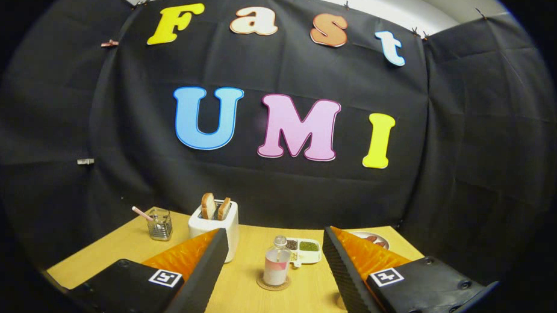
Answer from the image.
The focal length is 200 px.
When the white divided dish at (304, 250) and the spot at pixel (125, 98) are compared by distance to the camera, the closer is the white divided dish at (304, 250).
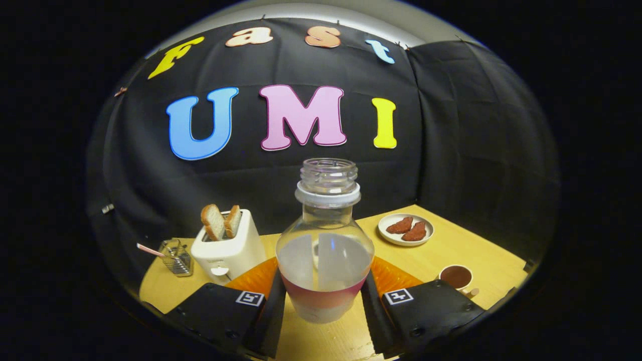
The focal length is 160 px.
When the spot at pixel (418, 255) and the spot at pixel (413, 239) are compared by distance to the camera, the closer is the spot at pixel (418, 255).
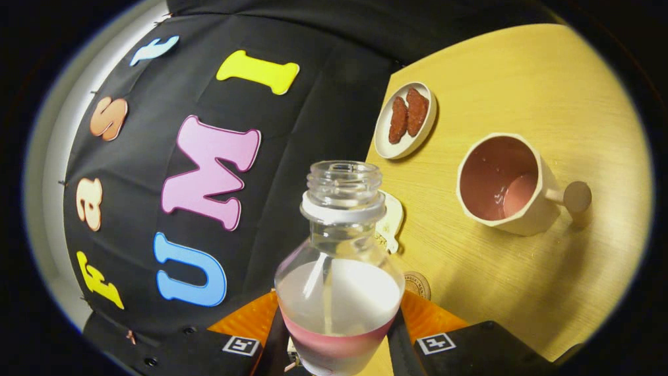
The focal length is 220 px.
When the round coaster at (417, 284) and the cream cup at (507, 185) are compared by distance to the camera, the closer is the cream cup.
